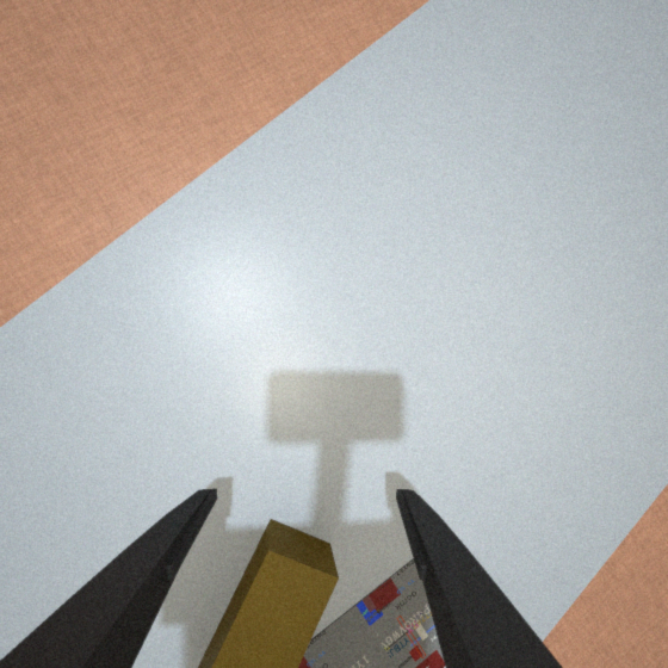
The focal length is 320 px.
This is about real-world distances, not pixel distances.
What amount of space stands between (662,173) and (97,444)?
0.332m

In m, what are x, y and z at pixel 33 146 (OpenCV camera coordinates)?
(-0.128, -0.080, 0.136)

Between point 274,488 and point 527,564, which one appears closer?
point 274,488

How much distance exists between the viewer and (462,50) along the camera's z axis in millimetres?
169

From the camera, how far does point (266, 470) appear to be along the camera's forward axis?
14.7cm

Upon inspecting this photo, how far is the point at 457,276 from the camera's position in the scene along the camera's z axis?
16.5cm

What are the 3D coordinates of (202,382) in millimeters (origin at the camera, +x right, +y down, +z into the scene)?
(-59, 22, 143)

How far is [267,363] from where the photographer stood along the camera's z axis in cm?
14.8

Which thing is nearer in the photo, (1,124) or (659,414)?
(1,124)

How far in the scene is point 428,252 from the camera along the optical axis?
163mm

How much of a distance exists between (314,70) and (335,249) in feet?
0.292

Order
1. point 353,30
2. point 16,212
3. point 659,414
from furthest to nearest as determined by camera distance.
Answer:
point 659,414 > point 353,30 > point 16,212

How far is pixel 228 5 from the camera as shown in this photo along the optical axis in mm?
151

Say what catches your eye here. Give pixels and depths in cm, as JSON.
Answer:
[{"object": "card", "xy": [381, 630], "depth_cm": 15.3}, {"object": "block", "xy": [274, 602], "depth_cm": 12.4}]

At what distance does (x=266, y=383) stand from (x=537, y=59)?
0.751 ft

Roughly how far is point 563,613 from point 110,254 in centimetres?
28.8

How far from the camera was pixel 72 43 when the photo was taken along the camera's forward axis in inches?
5.48

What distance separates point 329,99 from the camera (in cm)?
15.7
